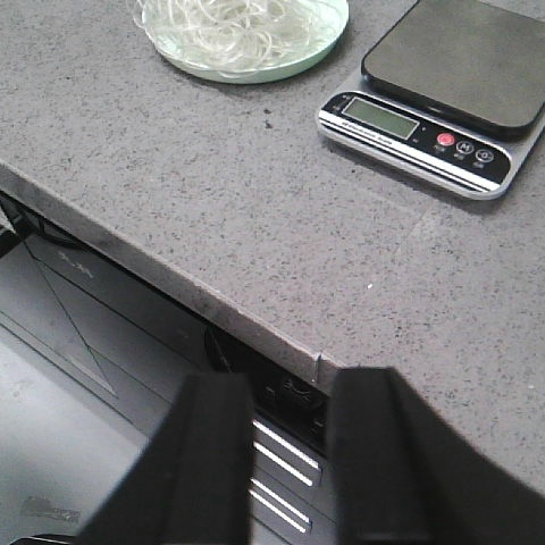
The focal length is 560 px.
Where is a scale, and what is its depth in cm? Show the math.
Pixel: (454, 97)
Edge pixels: (370, 50), (544, 127)
Apparent size = sqrt((544 - 370)**2 + (127 - 50)**2) = 190 px
Real size ~ 14.2 cm
Depth = focal length * real size / apparent size = 560 * 14.2 / 190 = 41.9 cm
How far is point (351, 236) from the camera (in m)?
0.378
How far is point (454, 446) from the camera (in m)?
0.086
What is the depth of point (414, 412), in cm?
9.7
